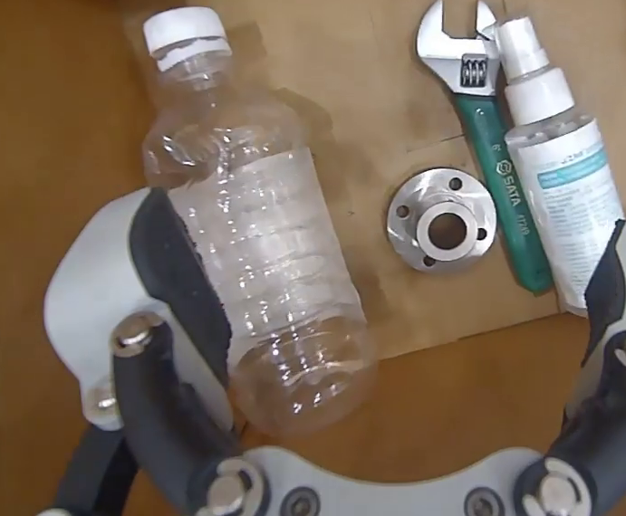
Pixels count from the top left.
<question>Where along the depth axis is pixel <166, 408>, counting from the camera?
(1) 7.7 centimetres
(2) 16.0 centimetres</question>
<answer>1</answer>
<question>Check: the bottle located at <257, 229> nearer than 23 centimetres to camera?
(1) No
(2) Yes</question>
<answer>2</answer>
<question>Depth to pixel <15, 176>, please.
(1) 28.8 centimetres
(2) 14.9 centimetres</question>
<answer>2</answer>
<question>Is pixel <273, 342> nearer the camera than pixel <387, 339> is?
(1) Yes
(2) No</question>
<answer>1</answer>
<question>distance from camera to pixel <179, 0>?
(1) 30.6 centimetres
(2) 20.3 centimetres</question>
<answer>2</answer>
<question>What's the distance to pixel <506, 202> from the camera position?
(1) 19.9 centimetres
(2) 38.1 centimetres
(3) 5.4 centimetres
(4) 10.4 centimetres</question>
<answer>1</answer>
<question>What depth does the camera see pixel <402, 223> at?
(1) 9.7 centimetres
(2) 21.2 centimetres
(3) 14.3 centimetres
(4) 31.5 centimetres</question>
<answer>2</answer>
